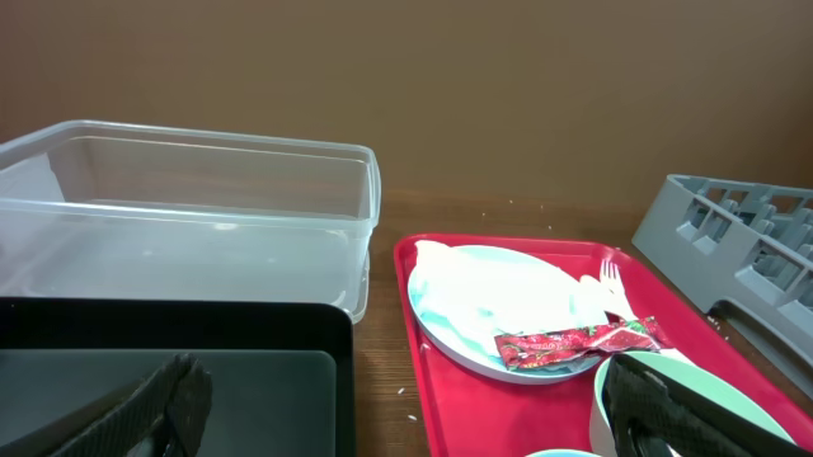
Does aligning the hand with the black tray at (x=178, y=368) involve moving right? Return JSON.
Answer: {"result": false}
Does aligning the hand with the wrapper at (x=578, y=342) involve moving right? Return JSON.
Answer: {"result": true}
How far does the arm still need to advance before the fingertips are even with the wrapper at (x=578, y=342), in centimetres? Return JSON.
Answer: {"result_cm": 19.2}
